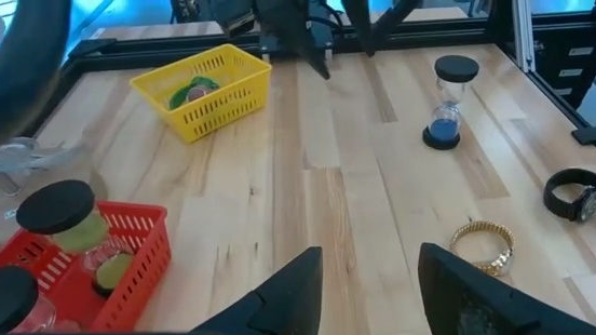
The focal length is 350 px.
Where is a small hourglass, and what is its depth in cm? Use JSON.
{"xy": [456, 68], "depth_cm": 37.1}
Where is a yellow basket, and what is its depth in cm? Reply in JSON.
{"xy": [224, 64], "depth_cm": 52.4}
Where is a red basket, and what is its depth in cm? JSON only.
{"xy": [110, 315], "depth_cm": 24.7}
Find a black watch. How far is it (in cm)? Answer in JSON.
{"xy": [579, 210], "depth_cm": 33.5}
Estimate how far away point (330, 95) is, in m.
0.520
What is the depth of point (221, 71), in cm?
52.6
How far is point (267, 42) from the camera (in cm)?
59.5
